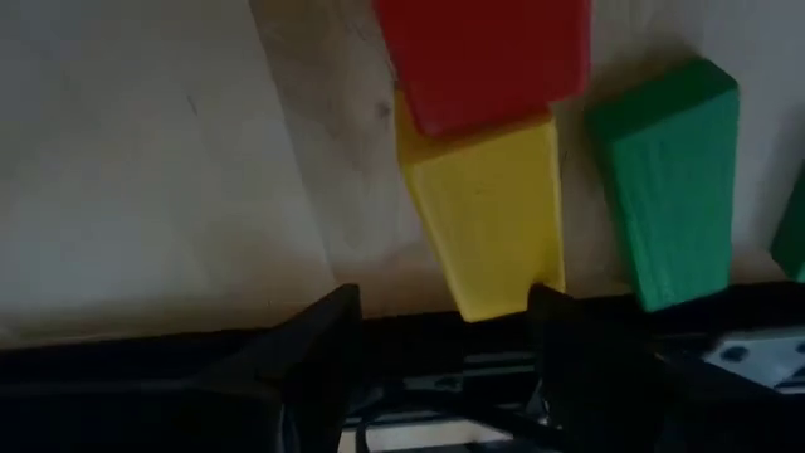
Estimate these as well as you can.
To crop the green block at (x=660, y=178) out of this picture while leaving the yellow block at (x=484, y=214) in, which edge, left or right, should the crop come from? Right.
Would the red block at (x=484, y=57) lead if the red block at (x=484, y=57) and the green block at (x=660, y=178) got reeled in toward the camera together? Yes.
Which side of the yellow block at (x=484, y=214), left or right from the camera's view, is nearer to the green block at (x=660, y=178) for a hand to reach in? Right.
